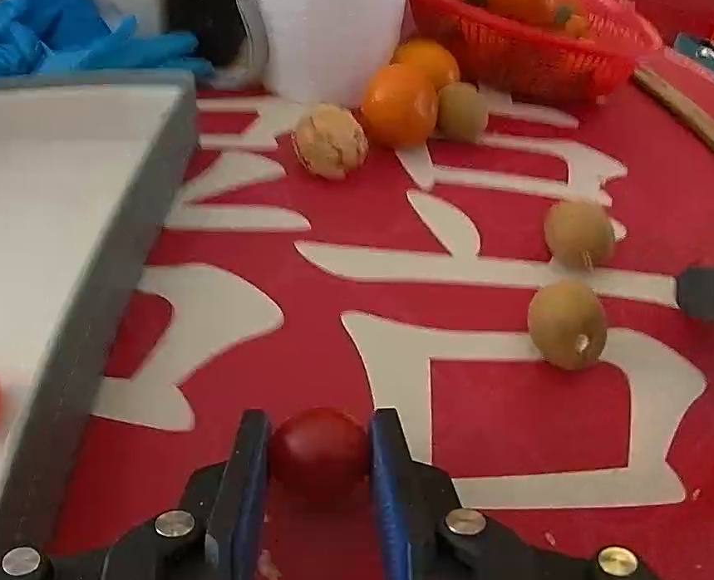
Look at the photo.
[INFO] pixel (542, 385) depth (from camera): 0.15 m
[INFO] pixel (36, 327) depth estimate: 0.14 m
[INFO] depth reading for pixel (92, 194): 0.18 m
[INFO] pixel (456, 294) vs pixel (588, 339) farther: Pixel (456, 294)
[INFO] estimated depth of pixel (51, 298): 0.15 m
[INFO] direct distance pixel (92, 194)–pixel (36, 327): 0.06 m
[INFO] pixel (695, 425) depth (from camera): 0.14 m
